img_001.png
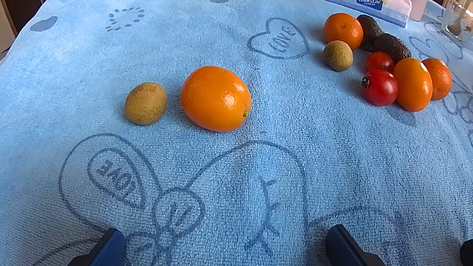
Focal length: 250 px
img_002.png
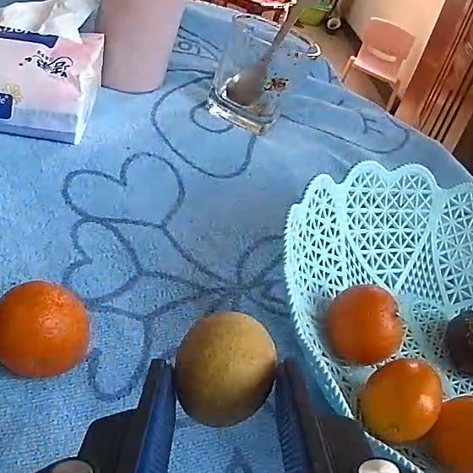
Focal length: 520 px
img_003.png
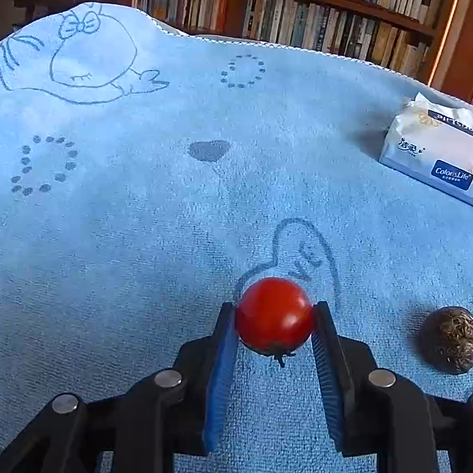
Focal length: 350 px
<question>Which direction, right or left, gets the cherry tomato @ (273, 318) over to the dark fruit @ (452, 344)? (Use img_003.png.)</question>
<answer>Right</answer>
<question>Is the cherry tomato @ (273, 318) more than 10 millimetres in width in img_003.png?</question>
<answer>Yep</answer>
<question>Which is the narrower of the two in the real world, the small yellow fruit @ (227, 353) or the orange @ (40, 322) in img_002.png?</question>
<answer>The small yellow fruit</answer>
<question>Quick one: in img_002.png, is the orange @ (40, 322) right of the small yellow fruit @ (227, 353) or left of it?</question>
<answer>Left</answer>
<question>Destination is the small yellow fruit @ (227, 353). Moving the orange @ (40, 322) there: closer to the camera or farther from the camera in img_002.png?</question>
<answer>Closer</answer>
